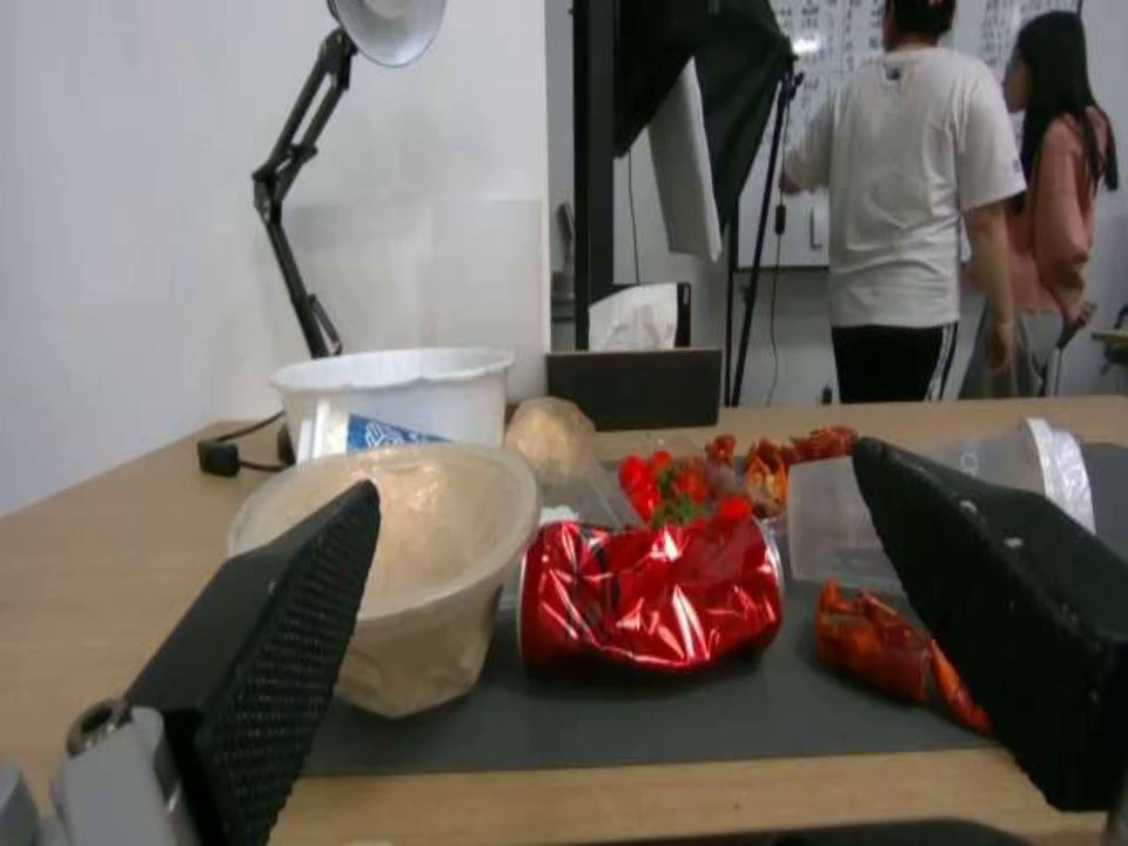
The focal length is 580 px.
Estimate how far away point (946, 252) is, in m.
1.620
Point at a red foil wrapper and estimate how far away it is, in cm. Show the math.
Location: (648, 593)
Endpoints: (521, 603), (781, 591)
Size in the image = sqrt((781 - 521)**2 + (603 - 591)**2) = 260 px
Actual size ~ 12.8 cm
Depth = focal length * actual size / size in the image = 580 * 12.8 / 260 = 28.6 cm
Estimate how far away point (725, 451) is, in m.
0.526
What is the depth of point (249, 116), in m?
0.786
